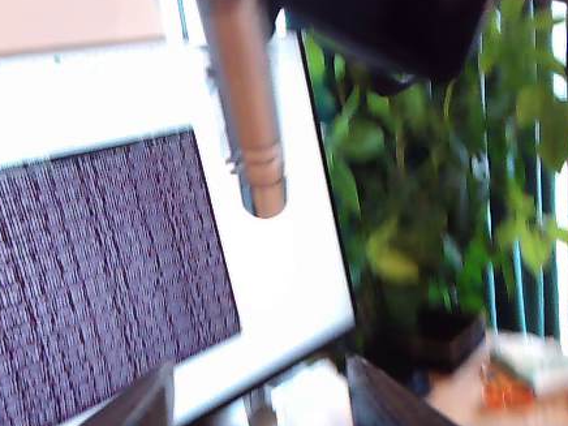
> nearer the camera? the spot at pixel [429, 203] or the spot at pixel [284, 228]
spot at pixel [284, 228]
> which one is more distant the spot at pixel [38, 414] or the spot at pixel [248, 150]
spot at pixel [38, 414]
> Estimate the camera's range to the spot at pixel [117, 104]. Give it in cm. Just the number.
47.1
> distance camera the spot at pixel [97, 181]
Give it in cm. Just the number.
45.6
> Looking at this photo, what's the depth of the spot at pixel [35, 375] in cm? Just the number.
41.9
